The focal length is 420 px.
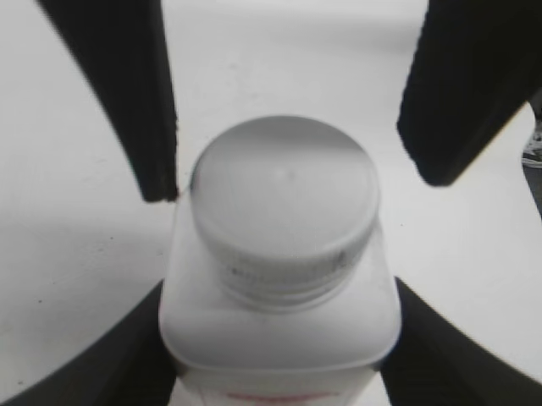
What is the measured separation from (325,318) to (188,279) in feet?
0.100

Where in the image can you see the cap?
[284, 190]

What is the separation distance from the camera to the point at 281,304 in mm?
86

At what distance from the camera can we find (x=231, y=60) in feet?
0.908

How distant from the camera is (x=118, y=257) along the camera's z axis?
18.8 cm

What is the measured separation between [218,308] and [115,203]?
0.137 m

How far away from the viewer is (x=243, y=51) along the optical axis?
0.927 ft

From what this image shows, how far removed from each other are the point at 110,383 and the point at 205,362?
0.060ft

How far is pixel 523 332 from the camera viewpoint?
17.5 cm

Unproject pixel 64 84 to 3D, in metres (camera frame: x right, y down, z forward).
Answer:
(-0.126, -0.064, 0.256)

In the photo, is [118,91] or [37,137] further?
[37,137]

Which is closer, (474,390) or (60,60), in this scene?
(474,390)

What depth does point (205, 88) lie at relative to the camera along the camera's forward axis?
25.9cm

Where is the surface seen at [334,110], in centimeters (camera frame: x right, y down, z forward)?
(3.8, -4.7, 25.0)

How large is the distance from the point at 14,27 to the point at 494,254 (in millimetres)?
327

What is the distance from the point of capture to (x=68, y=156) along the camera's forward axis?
8.77 inches

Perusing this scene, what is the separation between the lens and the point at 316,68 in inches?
10.76

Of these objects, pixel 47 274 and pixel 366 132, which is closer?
pixel 47 274
